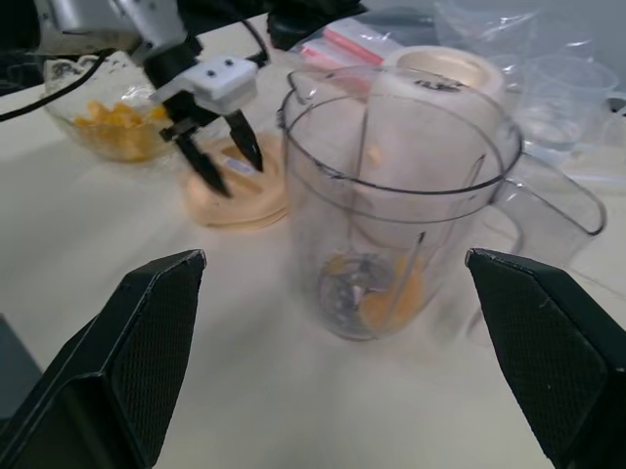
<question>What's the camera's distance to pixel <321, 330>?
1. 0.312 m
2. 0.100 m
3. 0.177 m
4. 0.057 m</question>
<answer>1</answer>
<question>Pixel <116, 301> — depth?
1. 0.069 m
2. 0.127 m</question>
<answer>1</answer>
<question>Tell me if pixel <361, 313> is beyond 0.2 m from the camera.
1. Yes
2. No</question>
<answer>1</answer>
